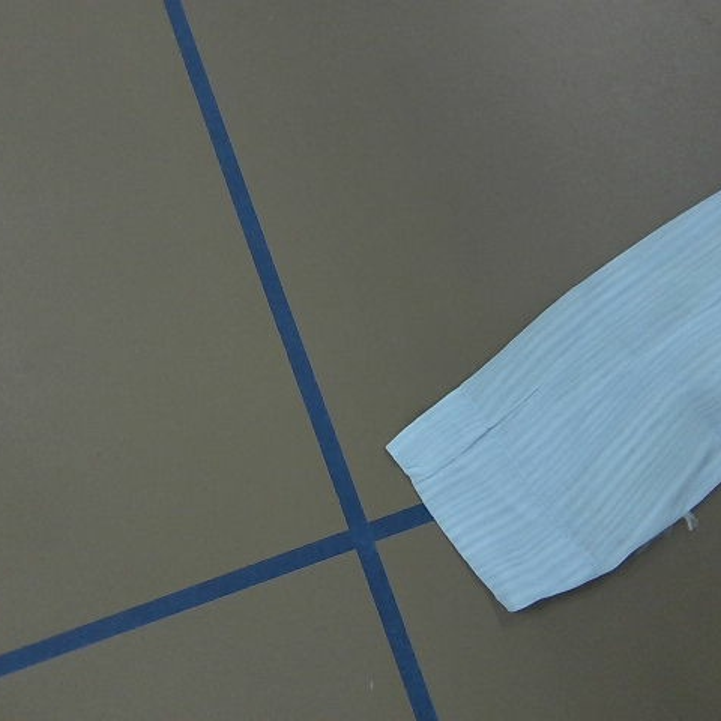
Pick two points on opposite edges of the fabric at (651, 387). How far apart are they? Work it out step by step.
Actual size ≈ 11.9 cm
Edges: (581, 282), (716, 485)
Apparent size = √((716 - 581)² + (485 - 282)²) = 244 px
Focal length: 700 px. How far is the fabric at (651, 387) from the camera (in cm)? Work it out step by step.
Depth = focal length × actual size / apparent size = 700 × 11.9 / 244 = 34.1 cm
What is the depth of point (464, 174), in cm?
38.2
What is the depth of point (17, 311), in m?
0.39
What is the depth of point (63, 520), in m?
0.36
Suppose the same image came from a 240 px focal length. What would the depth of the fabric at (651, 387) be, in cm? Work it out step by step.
Depth = focal length × actual size / apparent size = 240 × 11.9 / 244 = 11.7 cm
